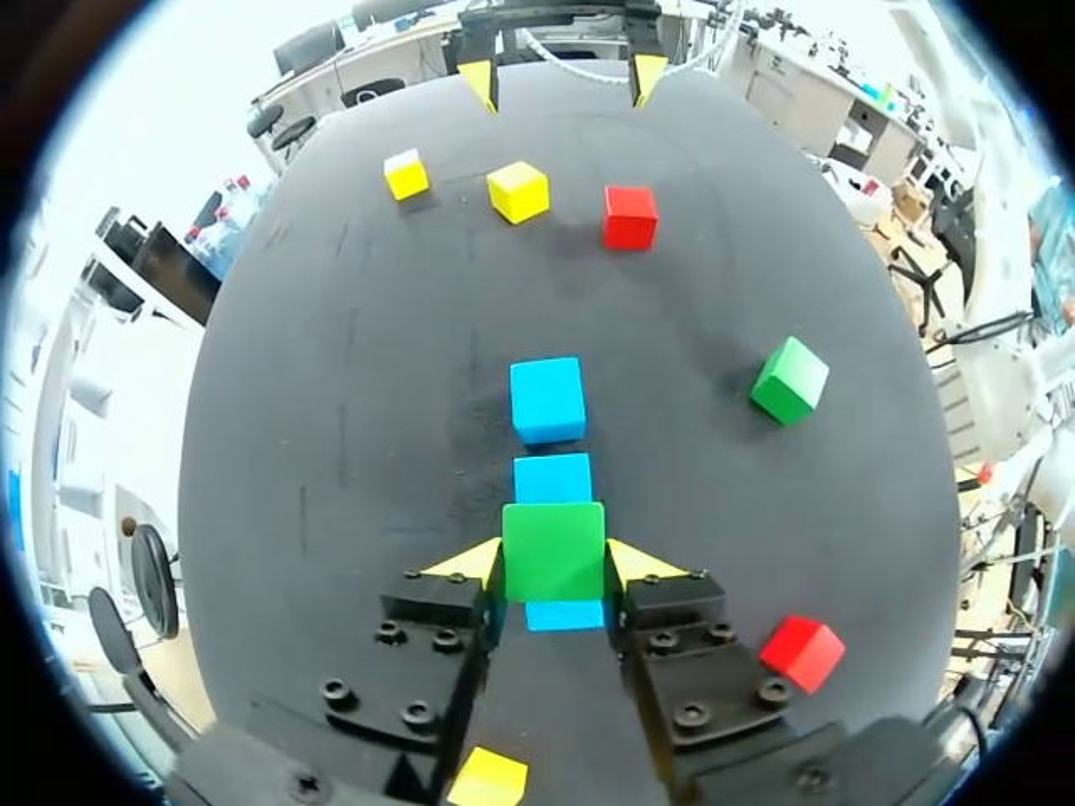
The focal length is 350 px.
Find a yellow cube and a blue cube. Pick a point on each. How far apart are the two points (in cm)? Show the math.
Yellow cube: pixel (516, 185), depth ≈ 19.4 cm
Blue cube: pixel (546, 387), depth ≈ 15.0 cm
Difference in the image plane ≈ 13.7 cm
Depth difference = 19.4 - 15.0 = 4.4 cm
Distance = √(difference in the image plane² + depth difference²) = √(13.7² + 4.4²) = 14.4 cm
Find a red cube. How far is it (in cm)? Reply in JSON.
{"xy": [629, 205], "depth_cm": 18.5}
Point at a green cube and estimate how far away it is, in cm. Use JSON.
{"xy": [555, 541], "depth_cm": 9.7}
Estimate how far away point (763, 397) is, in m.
0.165
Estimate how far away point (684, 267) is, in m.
0.205
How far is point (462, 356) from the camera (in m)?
0.190
